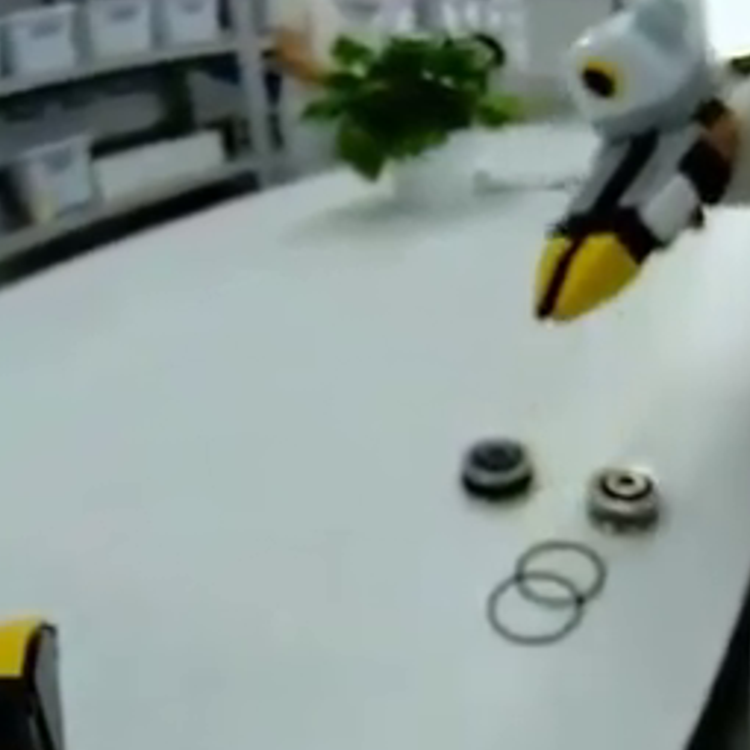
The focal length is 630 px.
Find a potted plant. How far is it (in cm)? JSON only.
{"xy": [413, 98], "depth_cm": 91.0}
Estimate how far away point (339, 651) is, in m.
0.254
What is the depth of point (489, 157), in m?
1.456
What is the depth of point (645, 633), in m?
0.236
